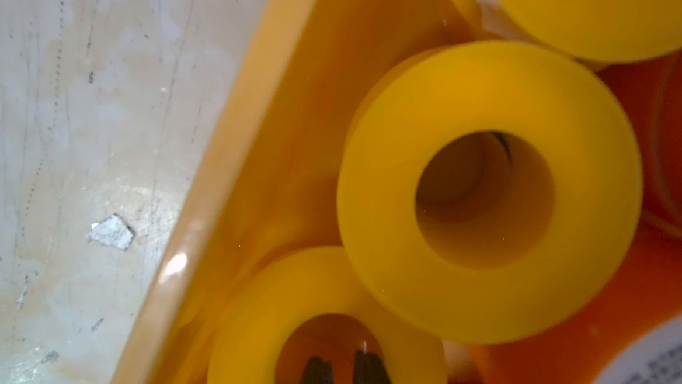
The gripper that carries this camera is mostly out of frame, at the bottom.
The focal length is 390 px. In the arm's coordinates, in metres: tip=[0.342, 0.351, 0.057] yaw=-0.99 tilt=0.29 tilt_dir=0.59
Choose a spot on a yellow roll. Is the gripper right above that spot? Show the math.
Yellow roll: pixel (244, 382)
Spot straight below the gripper: (346, 289)
Offset right in the image ≈ -0.024 m
Offset up in the image ≈ 0.002 m
Image right, in the arm's axes = (cos(yaw), sin(yaw)) = (cos(-0.99), sin(-0.99)) = (0.549, -0.836)
Image up, in the arm's axes = (-sin(yaw), cos(yaw)) = (0.836, 0.549)
Move = offset right × image right + offset up × image up = -0.024 × (0.549, -0.836) + 0.002 × (0.836, 0.549) = (-0.012, 0.021) m
Target = tip + move = (0.342, 0.351) + (-0.012, 0.021) = (0.330, 0.372) m
Distance to move = √((-0.012)² + 0.021²) = 0.024 m
Lined up (within 0.02 m)? 0.024 ≥ 0.02, so no
